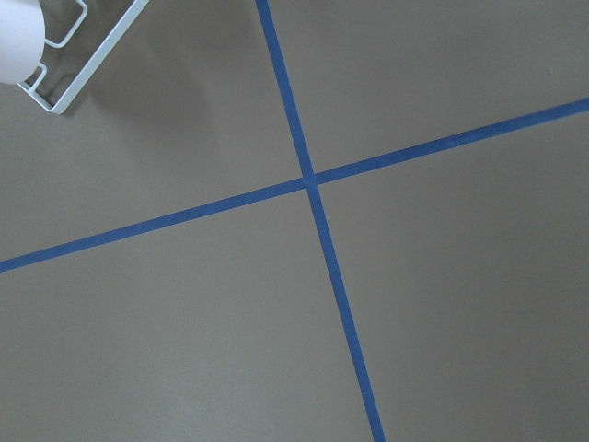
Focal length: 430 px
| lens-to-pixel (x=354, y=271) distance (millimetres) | 373 |
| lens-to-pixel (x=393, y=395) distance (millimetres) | 379 |
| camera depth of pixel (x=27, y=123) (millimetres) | 398 |
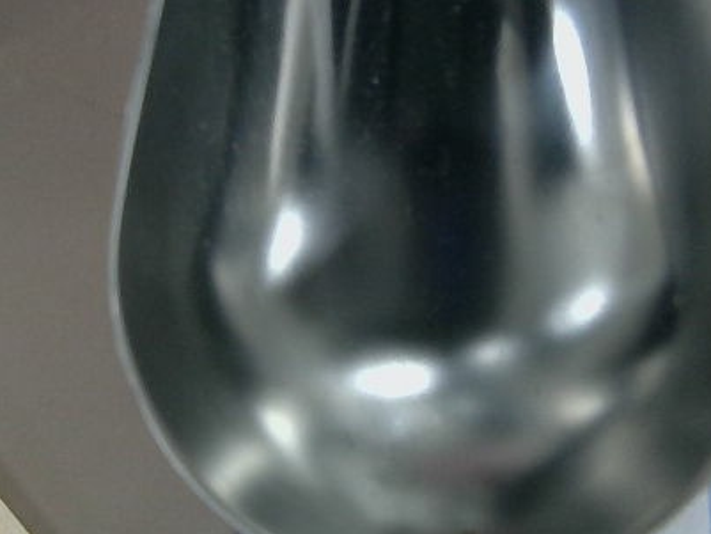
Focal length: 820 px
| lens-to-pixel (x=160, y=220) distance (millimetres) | 154 |
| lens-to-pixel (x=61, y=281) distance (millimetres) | 340 |
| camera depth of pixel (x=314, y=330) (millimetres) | 153 |
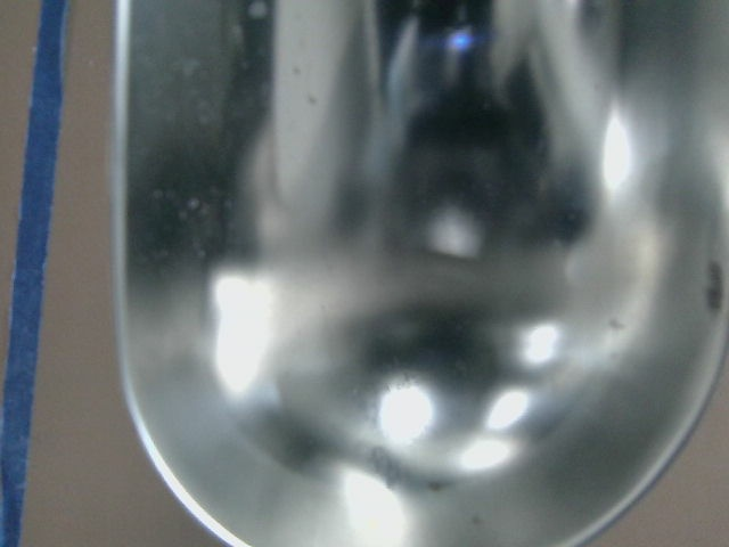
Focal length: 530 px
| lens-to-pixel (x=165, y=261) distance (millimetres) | 101 |
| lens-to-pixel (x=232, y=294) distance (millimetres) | 102 |
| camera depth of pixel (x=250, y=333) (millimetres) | 103 |
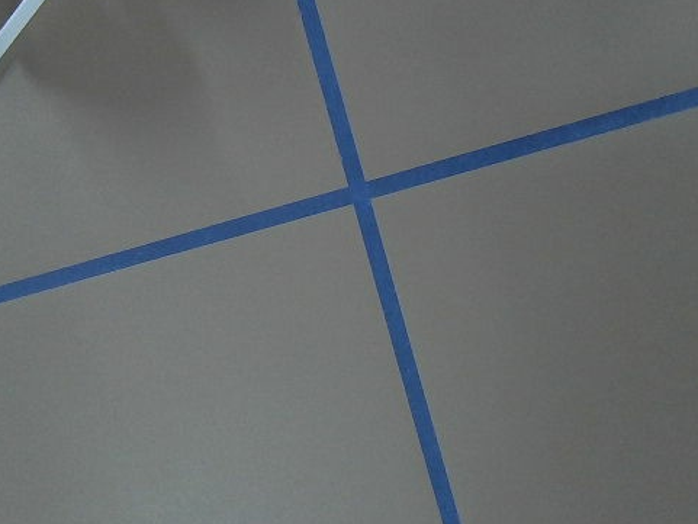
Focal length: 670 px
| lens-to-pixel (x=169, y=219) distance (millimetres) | 390 |
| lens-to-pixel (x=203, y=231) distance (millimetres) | 389 |
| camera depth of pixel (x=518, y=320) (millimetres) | 374 |
